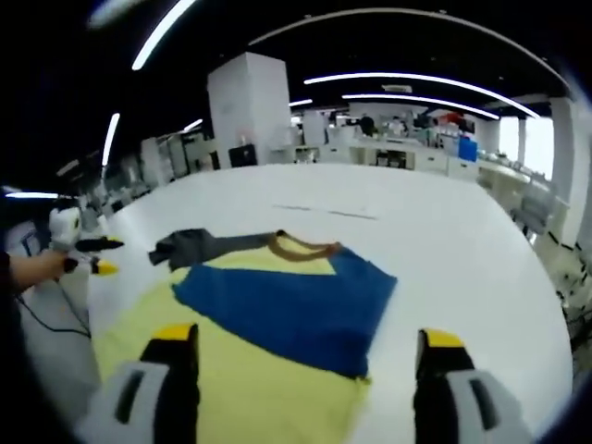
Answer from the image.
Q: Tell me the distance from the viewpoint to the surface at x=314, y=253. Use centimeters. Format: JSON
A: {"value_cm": 31.3}
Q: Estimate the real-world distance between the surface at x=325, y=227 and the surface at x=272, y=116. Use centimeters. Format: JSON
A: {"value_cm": 292.9}
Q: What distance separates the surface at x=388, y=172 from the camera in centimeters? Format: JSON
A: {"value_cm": 79.0}
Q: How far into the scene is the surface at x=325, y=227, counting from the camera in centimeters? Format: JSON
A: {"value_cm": 40.0}
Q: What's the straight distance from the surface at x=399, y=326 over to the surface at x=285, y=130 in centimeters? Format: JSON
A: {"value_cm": 272.6}
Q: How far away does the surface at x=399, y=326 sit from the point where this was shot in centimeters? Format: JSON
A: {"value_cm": 18.5}
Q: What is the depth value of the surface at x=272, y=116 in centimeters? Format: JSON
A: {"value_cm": 256.6}
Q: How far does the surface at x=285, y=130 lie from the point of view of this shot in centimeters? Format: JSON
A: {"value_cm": 237.0}
